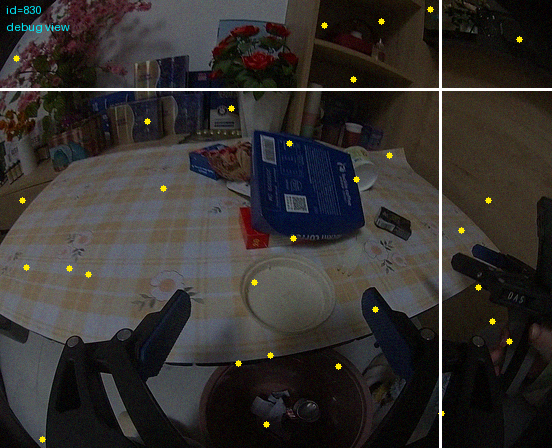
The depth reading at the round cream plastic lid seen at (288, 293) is 208 millimeters.
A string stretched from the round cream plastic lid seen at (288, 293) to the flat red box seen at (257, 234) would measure 74 millimeters.
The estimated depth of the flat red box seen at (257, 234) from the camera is 239 millimeters.
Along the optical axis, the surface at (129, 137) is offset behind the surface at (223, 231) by 359 millimeters.
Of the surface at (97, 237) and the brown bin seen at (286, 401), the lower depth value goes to the surface at (97, 237).
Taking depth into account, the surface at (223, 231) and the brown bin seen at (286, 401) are 402 millimeters apart.
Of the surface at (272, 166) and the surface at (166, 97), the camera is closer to the surface at (272, 166).
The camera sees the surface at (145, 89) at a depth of 556 millimeters.
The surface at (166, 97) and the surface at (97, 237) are 657 millimeters apart.
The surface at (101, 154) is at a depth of 562 millimeters.
